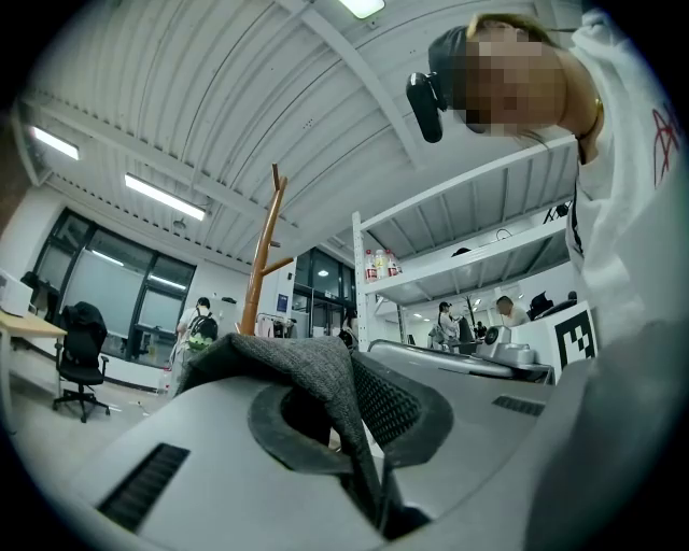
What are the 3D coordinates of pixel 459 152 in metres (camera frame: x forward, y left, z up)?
(1.310, -1.251, 1.339)

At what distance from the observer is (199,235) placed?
2.41m

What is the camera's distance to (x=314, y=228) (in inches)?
92.81

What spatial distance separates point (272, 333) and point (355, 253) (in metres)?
2.96

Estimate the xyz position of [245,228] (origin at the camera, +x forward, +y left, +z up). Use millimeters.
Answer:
(2444, 1643, 775)

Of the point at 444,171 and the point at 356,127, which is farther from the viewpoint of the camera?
the point at 444,171

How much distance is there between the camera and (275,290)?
152.93 inches

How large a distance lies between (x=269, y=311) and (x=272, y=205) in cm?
360.8

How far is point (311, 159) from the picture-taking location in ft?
5.08

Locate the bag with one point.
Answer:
(290, 359)

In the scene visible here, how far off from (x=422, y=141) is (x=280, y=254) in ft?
8.94

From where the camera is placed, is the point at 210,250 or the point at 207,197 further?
the point at 210,250

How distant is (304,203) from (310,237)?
490 millimetres

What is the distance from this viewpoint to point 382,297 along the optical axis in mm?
983

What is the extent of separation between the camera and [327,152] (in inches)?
58.41

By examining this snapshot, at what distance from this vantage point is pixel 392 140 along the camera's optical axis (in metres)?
1.35

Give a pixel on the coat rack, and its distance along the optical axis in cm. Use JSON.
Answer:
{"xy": [263, 258], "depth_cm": 39.8}

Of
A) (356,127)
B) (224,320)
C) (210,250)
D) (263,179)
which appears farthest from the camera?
(210,250)

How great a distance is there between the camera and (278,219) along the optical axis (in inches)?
88.29
